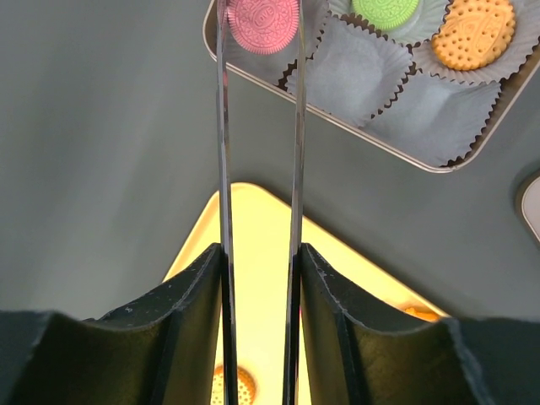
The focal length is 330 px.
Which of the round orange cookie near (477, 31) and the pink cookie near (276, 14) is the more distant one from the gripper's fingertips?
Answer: the round orange cookie
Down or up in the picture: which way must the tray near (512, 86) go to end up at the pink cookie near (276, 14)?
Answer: up
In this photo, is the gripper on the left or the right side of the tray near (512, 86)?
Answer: left
